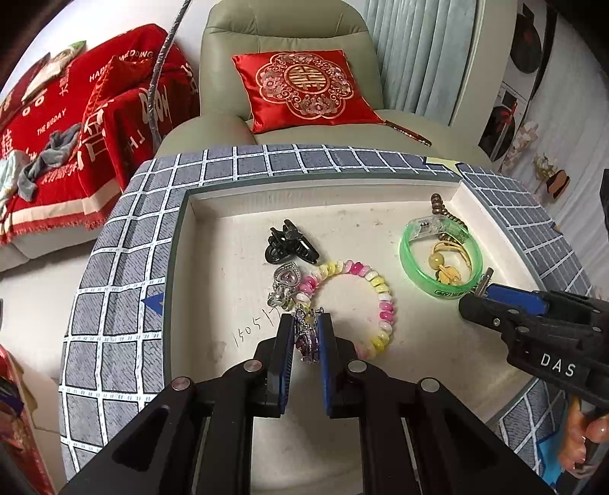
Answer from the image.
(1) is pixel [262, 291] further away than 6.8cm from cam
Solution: yes
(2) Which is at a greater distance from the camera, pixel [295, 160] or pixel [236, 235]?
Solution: pixel [295, 160]
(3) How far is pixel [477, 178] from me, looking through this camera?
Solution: 31cm
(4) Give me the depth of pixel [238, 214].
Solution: 19cm
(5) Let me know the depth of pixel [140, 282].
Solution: 15cm
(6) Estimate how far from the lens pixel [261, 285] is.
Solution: 15cm
